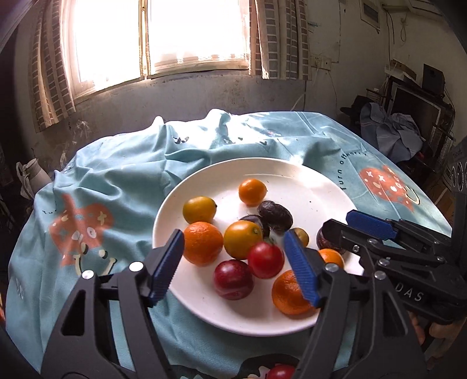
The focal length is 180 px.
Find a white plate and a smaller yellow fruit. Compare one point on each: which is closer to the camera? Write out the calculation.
White plate: at (312, 198), depth ≈ 25.6 cm
Smaller yellow fruit: at (200, 208), depth ≈ 20.5 cm
Depths: 20.5 < 25.6
Answer: smaller yellow fruit
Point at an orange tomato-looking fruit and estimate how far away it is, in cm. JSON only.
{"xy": [203, 238], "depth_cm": 16.3}
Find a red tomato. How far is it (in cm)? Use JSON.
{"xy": [265, 258], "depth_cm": 12.9}
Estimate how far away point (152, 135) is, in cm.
42.8
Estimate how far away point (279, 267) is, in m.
0.13
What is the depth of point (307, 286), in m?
0.07
